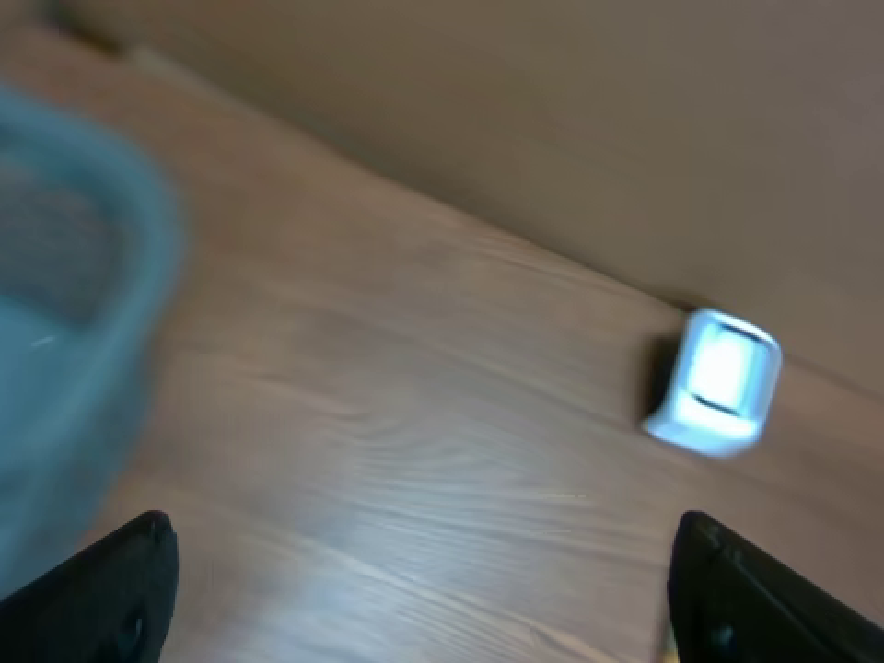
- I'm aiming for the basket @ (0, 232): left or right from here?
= left
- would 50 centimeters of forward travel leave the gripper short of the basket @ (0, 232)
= no
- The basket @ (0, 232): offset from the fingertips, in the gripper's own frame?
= 26.8 centimeters to the left / 3.8 centimeters down / 30.1 centimeters forward
